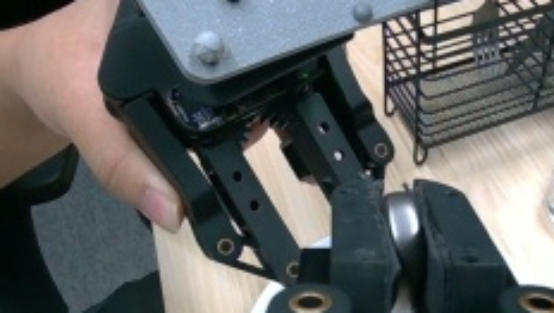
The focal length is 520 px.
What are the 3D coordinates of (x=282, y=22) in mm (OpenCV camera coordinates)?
(2, -27, 106)

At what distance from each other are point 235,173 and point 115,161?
39 millimetres

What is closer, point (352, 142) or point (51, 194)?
point (352, 142)

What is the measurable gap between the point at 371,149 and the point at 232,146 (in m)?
0.049

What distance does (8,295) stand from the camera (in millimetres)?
475

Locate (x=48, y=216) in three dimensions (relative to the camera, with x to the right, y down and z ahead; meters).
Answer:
(-0.535, 0.145, 1.308)

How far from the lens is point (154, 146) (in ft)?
0.509

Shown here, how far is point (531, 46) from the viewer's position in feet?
1.347

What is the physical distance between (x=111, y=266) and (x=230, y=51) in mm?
1165

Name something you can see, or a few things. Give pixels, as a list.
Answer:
- metal utensil [399, 225]

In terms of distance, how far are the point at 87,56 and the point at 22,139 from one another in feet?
0.345

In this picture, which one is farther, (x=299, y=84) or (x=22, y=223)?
(x=22, y=223)

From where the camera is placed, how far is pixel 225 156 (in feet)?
0.529

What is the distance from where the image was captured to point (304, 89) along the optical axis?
0.171m

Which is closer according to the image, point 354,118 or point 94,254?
point 354,118

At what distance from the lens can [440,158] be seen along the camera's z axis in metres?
0.417

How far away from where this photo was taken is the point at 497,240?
0.358 meters

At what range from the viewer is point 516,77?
44.5 centimetres
